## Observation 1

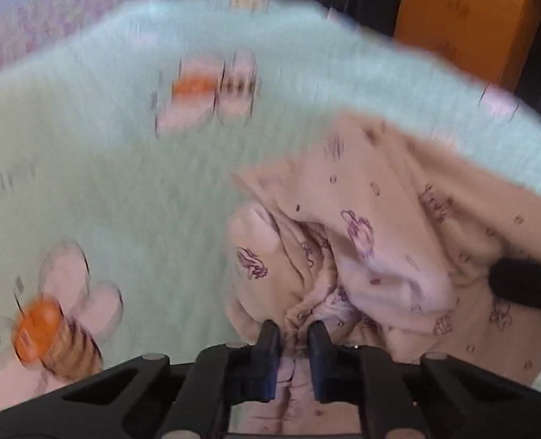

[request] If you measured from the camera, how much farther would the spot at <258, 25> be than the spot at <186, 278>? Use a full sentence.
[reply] The offset in depth of the spot at <258, 25> relative to the spot at <186, 278> is 31.3 cm.
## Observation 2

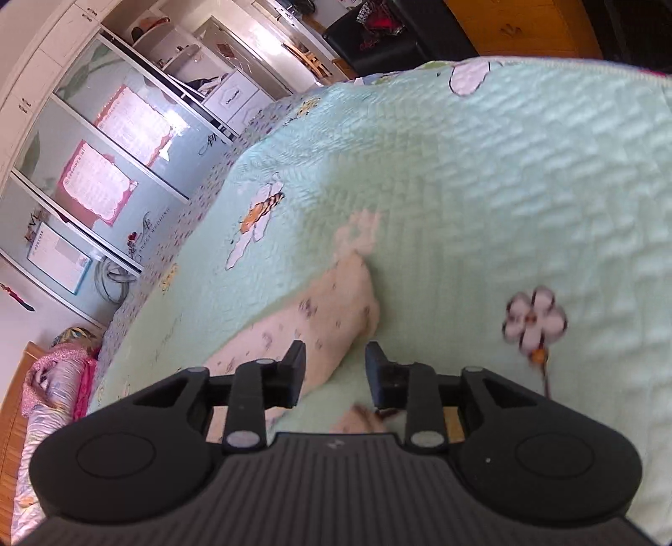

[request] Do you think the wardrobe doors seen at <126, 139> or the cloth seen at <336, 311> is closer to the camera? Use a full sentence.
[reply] The wardrobe doors seen at <126, 139> and the cloth seen at <336, 311> differ in depth, and the closer of them is the cloth.
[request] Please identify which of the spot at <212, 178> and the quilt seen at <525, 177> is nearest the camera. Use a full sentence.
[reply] Between the spot at <212, 178> and the quilt seen at <525, 177>, the one more in the foreground is the quilt seen at <525, 177>.
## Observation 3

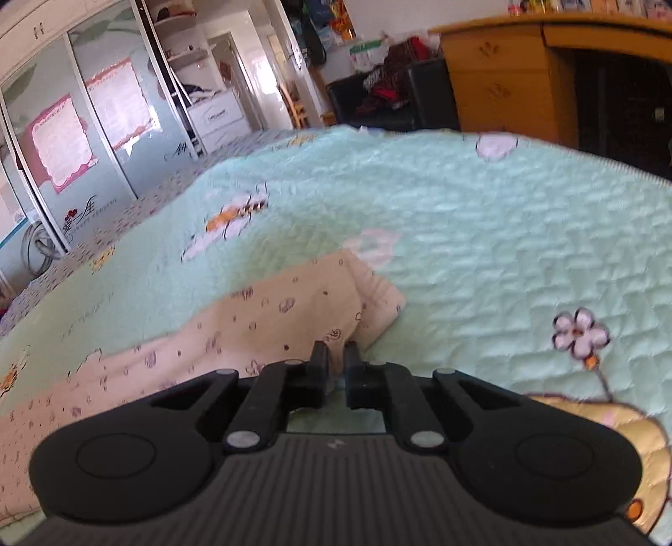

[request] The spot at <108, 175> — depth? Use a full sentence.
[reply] The spot at <108, 175> is at a depth of 168.0 cm.
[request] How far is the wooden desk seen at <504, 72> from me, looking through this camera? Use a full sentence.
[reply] Relative to the camera, the wooden desk seen at <504, 72> sits at a depth of 70.2 cm.
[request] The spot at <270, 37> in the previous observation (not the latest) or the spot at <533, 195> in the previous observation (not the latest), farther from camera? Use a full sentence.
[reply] Between the spot at <533, 195> in the previous observation (not the latest) and the spot at <270, 37> in the previous observation (not the latest), the one that lies farther from the camera is the spot at <270, 37> in the previous observation (not the latest).
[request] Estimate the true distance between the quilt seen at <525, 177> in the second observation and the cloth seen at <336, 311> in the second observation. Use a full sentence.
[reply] The estimated distance from the cloth seen at <336, 311> in the second observation to the quilt seen at <525, 177> in the second observation is 14.5 cm.
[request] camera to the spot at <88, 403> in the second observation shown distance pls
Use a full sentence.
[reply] Looking through the camera, the spot at <88, 403> in the second observation shown is about 104.2 cm away.
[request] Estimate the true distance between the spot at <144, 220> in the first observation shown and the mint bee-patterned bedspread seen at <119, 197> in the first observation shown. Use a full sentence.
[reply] The straight-line distance between the spot at <144, 220> in the first observation shown and the mint bee-patterned bedspread seen at <119, 197> in the first observation shown is 3.9 cm.
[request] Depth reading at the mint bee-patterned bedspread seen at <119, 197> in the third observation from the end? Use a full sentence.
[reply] The mint bee-patterned bedspread seen at <119, 197> in the third observation from the end has a depth from the camera of 30.7 cm.
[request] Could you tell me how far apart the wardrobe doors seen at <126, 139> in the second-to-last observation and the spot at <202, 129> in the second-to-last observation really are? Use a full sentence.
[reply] Taking depth into account, the wardrobe doors seen at <126, 139> in the second-to-last observation and the spot at <202, 129> in the second-to-last observation are 58.9 cm apart.
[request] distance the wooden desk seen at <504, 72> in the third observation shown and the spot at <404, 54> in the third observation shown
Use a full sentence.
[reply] A straight line from the wooden desk seen at <504, 72> in the third observation shown to the spot at <404, 54> in the third observation shown would be 62.6 cm long.
